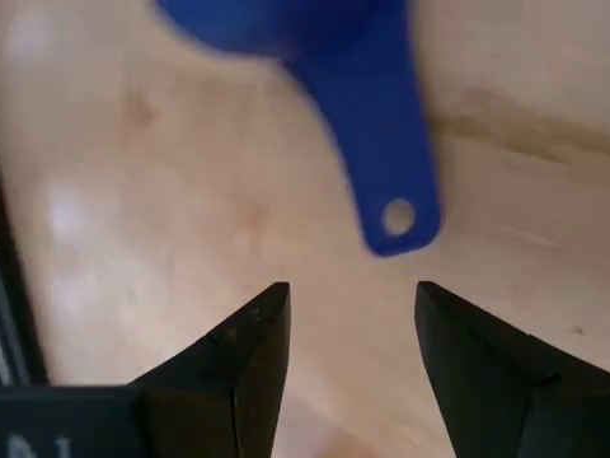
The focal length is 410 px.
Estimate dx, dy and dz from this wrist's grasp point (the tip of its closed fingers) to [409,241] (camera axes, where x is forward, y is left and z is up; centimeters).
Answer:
(1.6, -1.8, 1.6)

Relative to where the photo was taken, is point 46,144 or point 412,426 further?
point 46,144

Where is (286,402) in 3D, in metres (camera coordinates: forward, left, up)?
(0.214, 0.009, -0.090)

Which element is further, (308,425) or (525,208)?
(308,425)

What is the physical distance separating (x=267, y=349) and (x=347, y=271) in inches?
3.58

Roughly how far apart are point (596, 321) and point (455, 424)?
0.188ft

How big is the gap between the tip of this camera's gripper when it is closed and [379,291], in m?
0.049

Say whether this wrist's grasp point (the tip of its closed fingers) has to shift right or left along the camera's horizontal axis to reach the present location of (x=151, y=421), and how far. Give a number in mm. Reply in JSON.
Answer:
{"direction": "left", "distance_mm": 28}

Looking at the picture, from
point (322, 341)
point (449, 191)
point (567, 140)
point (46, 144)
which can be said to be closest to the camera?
point (567, 140)

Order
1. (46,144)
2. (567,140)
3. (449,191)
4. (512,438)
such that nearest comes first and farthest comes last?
(512,438), (567,140), (449,191), (46,144)

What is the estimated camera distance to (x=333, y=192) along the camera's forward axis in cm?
15.5

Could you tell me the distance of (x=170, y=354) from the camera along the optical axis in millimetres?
277

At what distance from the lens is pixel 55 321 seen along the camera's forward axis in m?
0.406

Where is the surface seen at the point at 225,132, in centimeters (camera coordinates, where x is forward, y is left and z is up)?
(18.1, 3.4, 4.2)

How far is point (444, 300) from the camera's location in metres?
0.092

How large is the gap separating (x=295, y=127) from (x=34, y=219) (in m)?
0.301

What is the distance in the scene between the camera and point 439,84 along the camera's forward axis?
0.393 feet

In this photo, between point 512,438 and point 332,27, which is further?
point 332,27

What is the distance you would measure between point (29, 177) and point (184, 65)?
22.7cm

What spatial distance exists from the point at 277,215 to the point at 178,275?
9.4 centimetres

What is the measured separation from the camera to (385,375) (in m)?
0.167

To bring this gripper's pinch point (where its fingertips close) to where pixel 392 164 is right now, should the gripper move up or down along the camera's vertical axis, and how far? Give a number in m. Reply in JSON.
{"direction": "up", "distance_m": 0.040}

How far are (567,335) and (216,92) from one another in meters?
0.158

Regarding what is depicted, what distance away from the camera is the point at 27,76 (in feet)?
0.931

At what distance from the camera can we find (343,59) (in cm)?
13.1

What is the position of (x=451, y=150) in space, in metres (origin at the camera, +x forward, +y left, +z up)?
(0.123, -0.045, 0.024)

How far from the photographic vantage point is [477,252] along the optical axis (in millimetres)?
128
